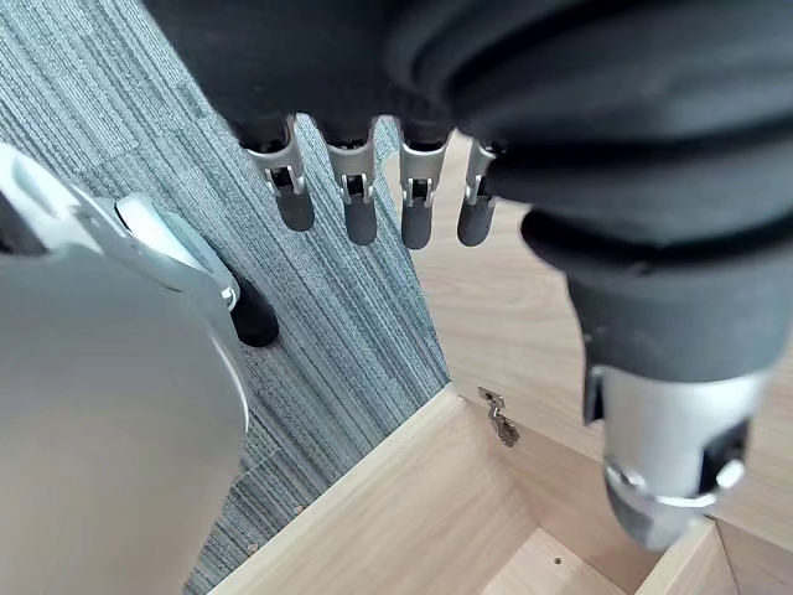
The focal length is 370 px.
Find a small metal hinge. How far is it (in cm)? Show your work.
Position in the image: (499, 419)
Endpoints: (487, 390), (514, 446)
Size in pixels = sqrt((514 - 487)^2 + (446 - 390)^2) = 62 px
Physical size ≈ 10.5 cm
Distance from the camera = focal length * physical size / size in pixels = 370 * 10.5 / 62 = 62.7 cm
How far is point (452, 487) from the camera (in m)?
0.69
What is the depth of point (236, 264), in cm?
58.0
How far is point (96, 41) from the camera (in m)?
0.48
